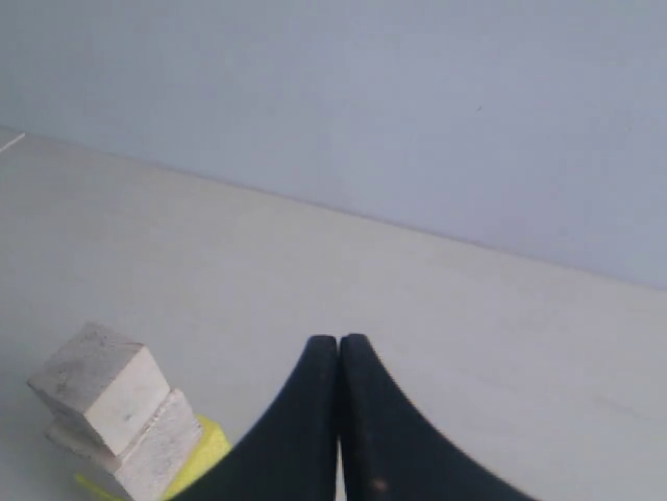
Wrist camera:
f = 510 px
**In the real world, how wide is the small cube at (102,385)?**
Close to 5.5 cm.

